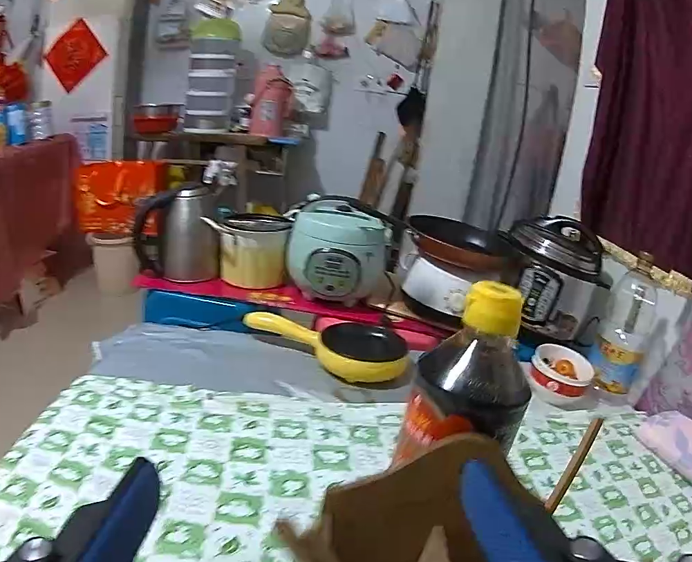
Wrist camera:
distant one of pixel <19, 451>, pixel <88, 257>: pixel <88, 257>
proximity winner pixel <231, 431> vs pixel <531, 19>: pixel <231, 431>
pixel <117, 287> depth (from camera): 1.77 metres
